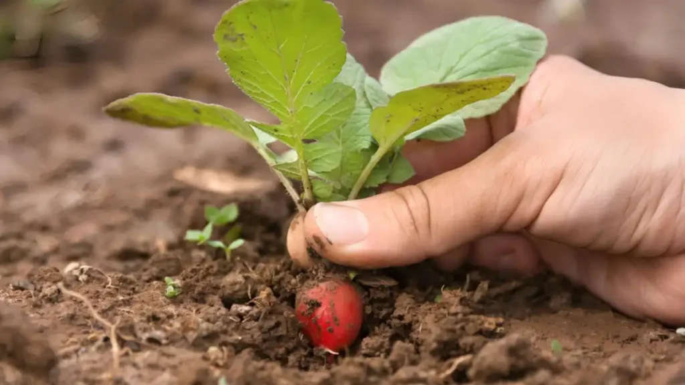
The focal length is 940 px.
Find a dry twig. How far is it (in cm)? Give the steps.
Location: (102, 322)
Opposite edges: (61, 282), (118, 368)
Size in the image = sqrt((118 - 61)**2 + (368 - 282)**2) = 103 px
True size ~ 2.8 cm
Depth = focal length * true size / size in the image = 940 * 2.8 / 103 = 25.6 cm
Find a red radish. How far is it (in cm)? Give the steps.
Location: (330, 313)
Opposite edges: (322, 281), (339, 351)
Size in the image = sqrt((339 - 322)**2 + (351 - 281)**2) = 72 px
True size ~ 2.2 cm
Depth = focal length * true size / size in the image = 940 * 2.2 / 72 = 28.7 cm
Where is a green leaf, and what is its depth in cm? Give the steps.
Location: (467, 58)
Opposite edges: (381, 72), (546, 45)
Size in the image = sqrt((546 - 381)**2 + (72 - 45)**2) = 167 px
True size ~ 5.6 cm
Depth = focal length * true size / size in the image = 940 * 5.6 / 167 = 31.5 cm
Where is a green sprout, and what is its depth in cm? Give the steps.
Location: (219, 220)
Opposite edges: (186, 240), (237, 218)
Size in the image = sqrt((237 - 186)**2 + (240 - 218)**2) = 56 px
True size ~ 2.1 cm
Depth = focal length * true size / size in the image = 940 * 2.1 / 56 = 35.2 cm
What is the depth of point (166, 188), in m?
0.393
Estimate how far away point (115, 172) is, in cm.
42.2
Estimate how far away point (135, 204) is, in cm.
38.4
